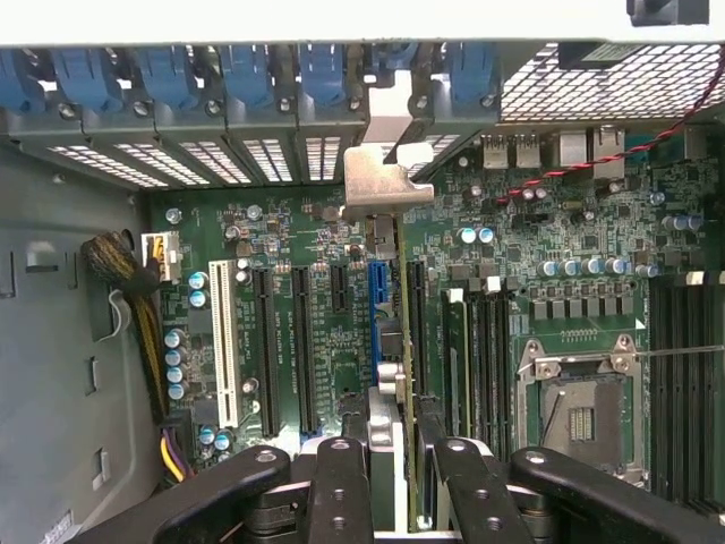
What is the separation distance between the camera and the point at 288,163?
0.185 meters

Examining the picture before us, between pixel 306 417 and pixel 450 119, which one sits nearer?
pixel 450 119

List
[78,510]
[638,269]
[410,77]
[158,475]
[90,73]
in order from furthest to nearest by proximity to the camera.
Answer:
[638,269] → [158,475] → [78,510] → [410,77] → [90,73]

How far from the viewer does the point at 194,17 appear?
0.087 metres

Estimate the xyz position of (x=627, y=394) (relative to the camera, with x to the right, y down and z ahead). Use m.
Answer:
(0.156, 0.069, 0.259)

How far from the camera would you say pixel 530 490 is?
0.096 meters

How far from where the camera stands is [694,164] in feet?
0.847

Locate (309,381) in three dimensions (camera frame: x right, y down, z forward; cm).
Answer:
(-2.8, 5.6, 24.0)

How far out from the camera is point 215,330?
22.3cm

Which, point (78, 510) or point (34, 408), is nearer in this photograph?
point (34, 408)

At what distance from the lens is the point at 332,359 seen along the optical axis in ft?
0.797

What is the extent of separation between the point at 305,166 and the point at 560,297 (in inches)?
6.37

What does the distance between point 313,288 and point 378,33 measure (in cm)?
16.3

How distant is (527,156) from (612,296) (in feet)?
0.317

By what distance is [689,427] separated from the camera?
26.3 cm

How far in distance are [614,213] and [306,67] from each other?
211 millimetres

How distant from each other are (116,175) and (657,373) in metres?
0.298

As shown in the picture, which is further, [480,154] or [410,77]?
[480,154]

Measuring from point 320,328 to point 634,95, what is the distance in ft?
0.587

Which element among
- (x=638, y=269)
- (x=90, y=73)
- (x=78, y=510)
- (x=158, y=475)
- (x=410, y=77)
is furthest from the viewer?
(x=638, y=269)

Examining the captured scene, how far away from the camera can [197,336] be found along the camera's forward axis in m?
0.235

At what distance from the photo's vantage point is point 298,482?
9.9 cm

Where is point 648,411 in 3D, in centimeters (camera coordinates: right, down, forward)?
(17.0, 7.9, 26.1)
